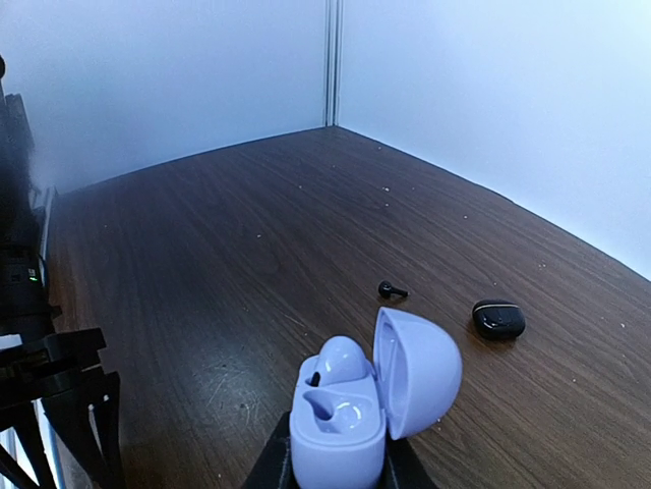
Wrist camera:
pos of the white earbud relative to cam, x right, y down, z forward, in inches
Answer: (0.1, 1.2, 3.4)
